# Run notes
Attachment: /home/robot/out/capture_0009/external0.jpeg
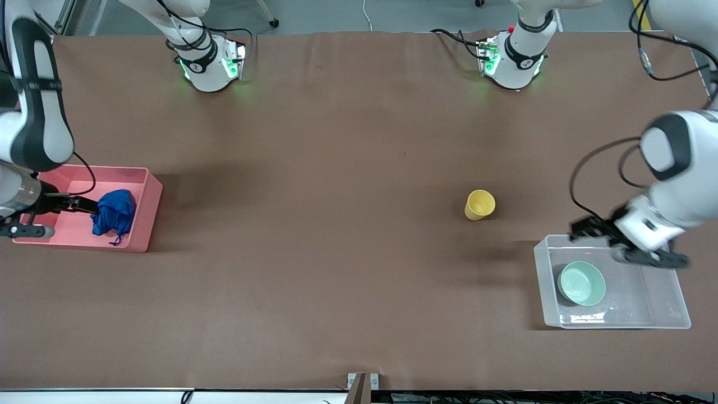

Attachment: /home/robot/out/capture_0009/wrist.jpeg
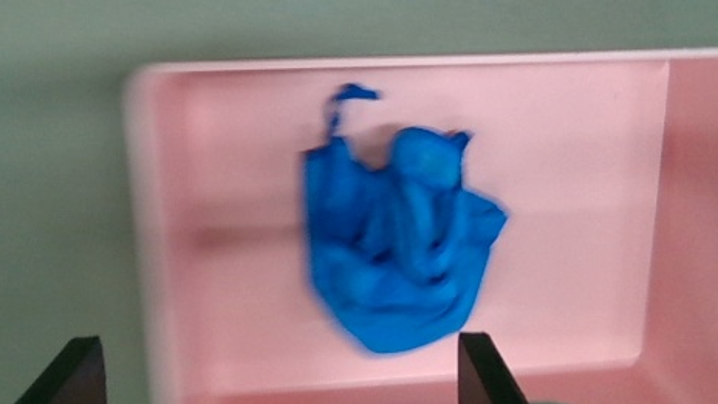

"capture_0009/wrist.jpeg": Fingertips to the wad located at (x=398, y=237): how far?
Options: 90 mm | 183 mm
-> 183 mm
